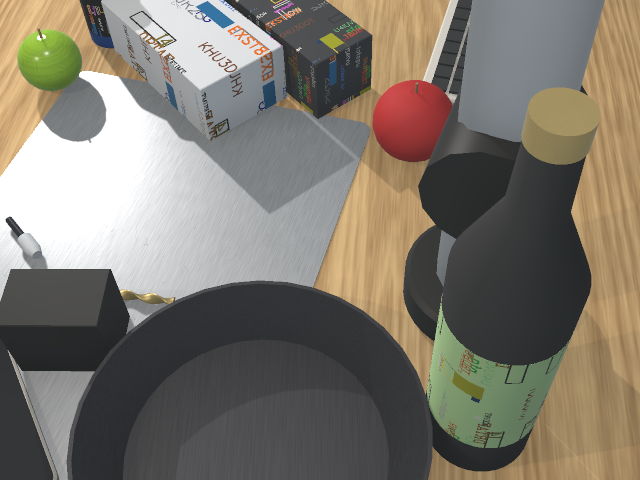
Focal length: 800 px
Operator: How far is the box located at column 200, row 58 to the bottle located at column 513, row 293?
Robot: A string stretched from the box located at column 200, row 58 to the bottle located at column 513, row 293 would measure 17.3 inches.
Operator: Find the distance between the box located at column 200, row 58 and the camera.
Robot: Measured from the camera, the box located at column 200, row 58 is 28.8 inches away.
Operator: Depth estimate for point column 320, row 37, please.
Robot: The depth of point column 320, row 37 is 29.1 inches.
